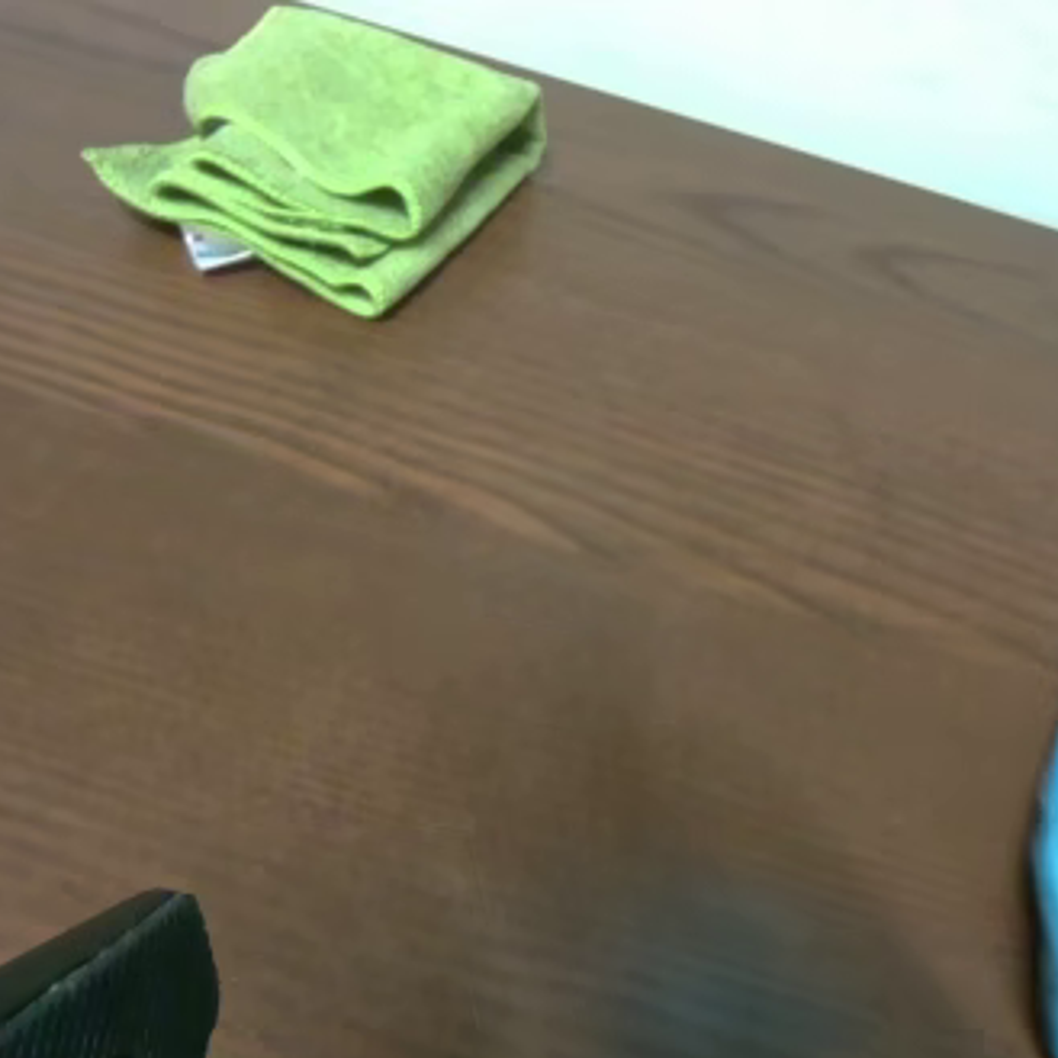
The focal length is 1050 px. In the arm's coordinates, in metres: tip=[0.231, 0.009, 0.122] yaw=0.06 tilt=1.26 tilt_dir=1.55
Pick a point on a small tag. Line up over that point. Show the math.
Small tag: at (213, 252)
Spot straight below the gripper: below the image
Offset right in the image ≈ -0.142 m
Offset up in the image ≈ 0.296 m
Image right, in the arm's axes = (cos(yaw), sin(yaw)) = (cos(0.06), sin(0.06)) = (0.998, 0.060)
Image up, in the arm's axes = (-sin(yaw), cos(yaw)) = (-0.060, 0.998)
Move = offset right × image right + offset up × image up = -0.142 × (0.998, 0.060) + 0.296 × (-0.060, 0.998) = (-0.159, 0.287) m
Goal = tip + move = (0.231, 0.009) + (-0.159, 0.287) = (0.072, 0.296) m
Length of the move = √((-0.159)² + 0.287²) = 0.328 m
Lined up already (within 0.02 m)? 0.328 ≥ 0.02, so no
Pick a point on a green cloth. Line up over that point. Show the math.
Green cloth: at (364, 146)
Spot straight below the gripper: below the image
Offset right in the image ≈ -0.101 m
Offset up in the image ≈ 0.347 m
Image right, in the arm's axes = (cos(yaw), sin(yaw)) = (cos(0.06), sin(0.06)) = (0.998, 0.060)
Image up, in the arm's axes = (-sin(yaw), cos(yaw)) = (-0.060, 0.998)
Move = offset right × image right + offset up × image up = -0.101 × (0.998, 0.060) + 0.347 × (-0.060, 0.998) = (-0.122, 0.340) m
Goal = tip + move = (0.231, 0.009) + (-0.122, 0.340) = (0.109, 0.349) m
Length of the move = √((-0.122)² + 0.340²) = 0.361 m
Lined up already (within 0.02 m)? 0.361 ≥ 0.02, so no
